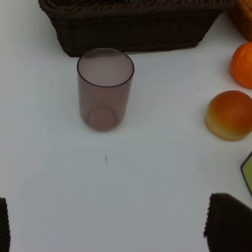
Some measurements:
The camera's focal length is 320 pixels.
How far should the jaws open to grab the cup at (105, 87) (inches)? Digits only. 2.4
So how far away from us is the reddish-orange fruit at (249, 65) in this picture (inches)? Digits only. 18.5
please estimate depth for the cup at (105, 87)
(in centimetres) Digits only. 35.2
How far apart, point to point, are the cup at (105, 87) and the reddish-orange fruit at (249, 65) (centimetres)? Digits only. 24.8
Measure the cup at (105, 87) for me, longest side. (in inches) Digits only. 4.2
